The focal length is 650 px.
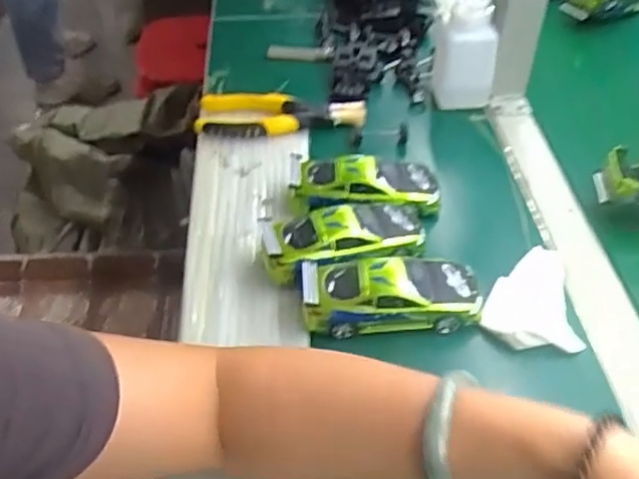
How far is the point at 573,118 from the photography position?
0.894 m

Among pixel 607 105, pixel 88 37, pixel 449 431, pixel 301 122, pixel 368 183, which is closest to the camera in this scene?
pixel 449 431

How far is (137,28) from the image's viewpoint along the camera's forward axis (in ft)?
7.483

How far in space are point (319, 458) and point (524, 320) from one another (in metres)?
0.205

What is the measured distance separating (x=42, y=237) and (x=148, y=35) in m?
0.700

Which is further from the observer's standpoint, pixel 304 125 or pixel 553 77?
pixel 553 77

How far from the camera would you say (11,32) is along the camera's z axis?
1.970 m

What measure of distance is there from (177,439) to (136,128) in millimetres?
690

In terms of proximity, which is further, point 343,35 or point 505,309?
point 343,35

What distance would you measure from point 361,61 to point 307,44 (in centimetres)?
10.8

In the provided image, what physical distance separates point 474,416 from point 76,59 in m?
2.069

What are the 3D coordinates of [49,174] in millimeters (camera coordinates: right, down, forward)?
(-370, -89, 902)

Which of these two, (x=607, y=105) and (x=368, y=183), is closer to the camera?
(x=368, y=183)

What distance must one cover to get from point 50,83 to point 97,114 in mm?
1259

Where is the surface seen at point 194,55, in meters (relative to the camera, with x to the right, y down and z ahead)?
(-0.261, -0.383, 1.361)

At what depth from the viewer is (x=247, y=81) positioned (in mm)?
714

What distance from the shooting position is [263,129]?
0.642 meters

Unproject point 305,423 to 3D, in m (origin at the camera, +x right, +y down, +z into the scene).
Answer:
(-0.007, 0.097, 0.344)

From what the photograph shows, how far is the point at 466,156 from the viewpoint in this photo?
2.192 ft

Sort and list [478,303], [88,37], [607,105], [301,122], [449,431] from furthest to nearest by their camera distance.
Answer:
[88,37] > [607,105] > [301,122] > [478,303] > [449,431]

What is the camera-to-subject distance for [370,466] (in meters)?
0.335

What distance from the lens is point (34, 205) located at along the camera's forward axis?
36.08 inches

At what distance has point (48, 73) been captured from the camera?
2.033 m
